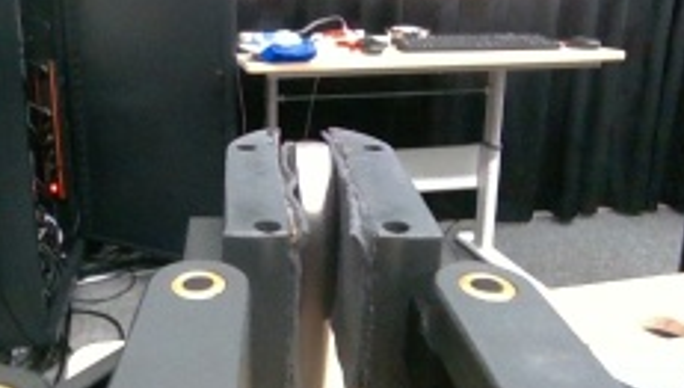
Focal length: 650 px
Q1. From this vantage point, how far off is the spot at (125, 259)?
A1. 2.102 metres

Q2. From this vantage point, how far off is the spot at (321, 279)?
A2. 0.098 metres

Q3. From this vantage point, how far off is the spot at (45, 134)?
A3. 1.841 metres

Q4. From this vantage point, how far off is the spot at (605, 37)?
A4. 2.485 metres

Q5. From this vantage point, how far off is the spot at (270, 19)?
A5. 1.962 metres

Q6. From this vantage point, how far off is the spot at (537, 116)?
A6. 2.493 metres

